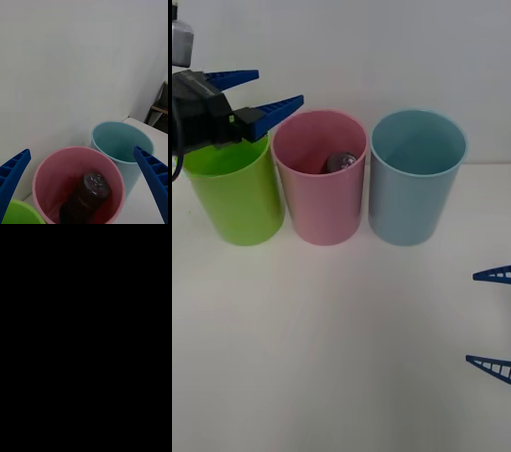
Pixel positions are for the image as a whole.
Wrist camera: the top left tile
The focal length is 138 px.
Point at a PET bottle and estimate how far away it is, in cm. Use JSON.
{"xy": [87, 196], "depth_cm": 28.9}
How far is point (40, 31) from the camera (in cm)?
26.6
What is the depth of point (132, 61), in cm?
62.2
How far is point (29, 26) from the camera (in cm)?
24.8
